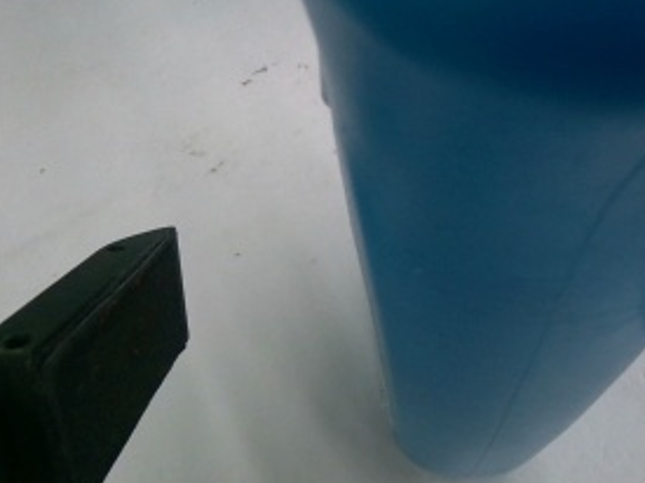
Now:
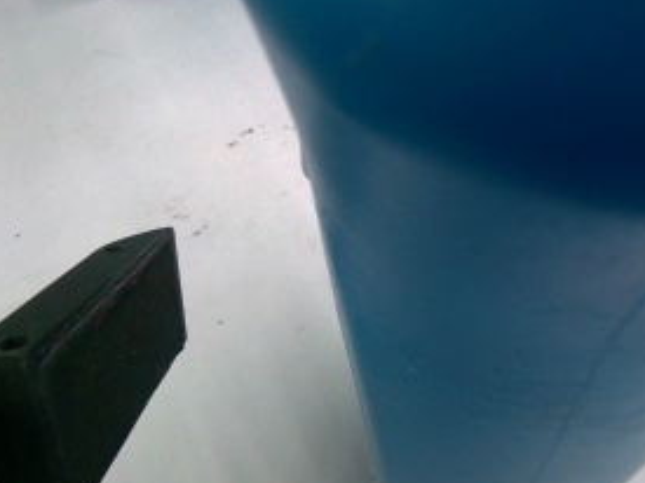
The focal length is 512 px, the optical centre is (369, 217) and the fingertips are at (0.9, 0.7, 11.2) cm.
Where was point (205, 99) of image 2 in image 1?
[218, 37]
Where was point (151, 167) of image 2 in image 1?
[167, 105]
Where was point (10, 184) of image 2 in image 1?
[31, 120]
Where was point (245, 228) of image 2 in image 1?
[260, 166]
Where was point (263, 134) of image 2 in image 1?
[277, 73]
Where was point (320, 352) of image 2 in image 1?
[332, 283]
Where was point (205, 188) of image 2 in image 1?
[221, 126]
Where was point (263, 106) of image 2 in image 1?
[276, 44]
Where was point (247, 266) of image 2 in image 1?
[263, 201]
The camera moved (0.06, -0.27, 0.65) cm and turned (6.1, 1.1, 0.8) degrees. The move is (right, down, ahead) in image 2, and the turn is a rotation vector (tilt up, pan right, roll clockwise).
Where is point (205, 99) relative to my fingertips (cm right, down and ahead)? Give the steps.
Same point in image 1: (218, 37)
Lens distortion: small
Without the rotation = (218, 37) rotated by (-6.1, -1.1, -0.8) degrees = (210, 98)
Parallax in x = 210 - 205 = 5 px, too small to triangulate
Estimated depth: about 26.8 cm
Right of the camera = (x - centre x) * depth / focal length = (205 - 369) * 26.8 / 512 = -8.6 cm
Down from the camera = (y - centre y) * depth / focal length = (99 - 217) * 26.8 / 512 = -6.2 cm
From the fingertips = (right, down, depth) - fingertips = (-8.6, -6.2, 26.8) - (0.9, 0.7, 11.2) = (-9.5, -6.9, 15.6) cm
Between the fingers? no
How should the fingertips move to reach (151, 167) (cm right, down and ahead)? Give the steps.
Same point in image 1: (167, 105)
Lens distortion: small
Without the rotation = (167, 105) rotated by (-6.1, -1.1, -0.8) degrees = (158, 163)
Parallax in x = 158 - 151 = 7 px, too small to triangulate
Estimated depth: about 23.8 cm
Right of the camera = (x - centre x) * depth / focal length = (151 - 369) * 23.8 / 512 = -10.1 cm
Down from the camera = (y - centre y) * depth / focal length = (167 - 217) * 23.8 / 512 = -2.3 cm
From the fingertips = (right, down, depth) - fingertips = (-10.1, -2.3, 23.8) - (0.9, 0.7, 11.2) = (-11.0, -3.0, 12.6) cm
Between the fingers? no
